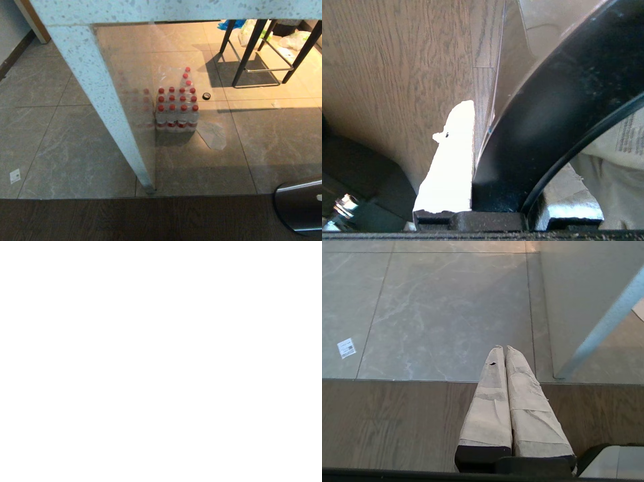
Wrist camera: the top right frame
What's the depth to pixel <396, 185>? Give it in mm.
520 mm
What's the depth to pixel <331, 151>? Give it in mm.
481 mm
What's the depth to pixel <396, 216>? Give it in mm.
500 mm
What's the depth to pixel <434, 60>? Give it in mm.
421 mm
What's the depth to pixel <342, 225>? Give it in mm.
360 mm
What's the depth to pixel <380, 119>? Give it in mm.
524 mm
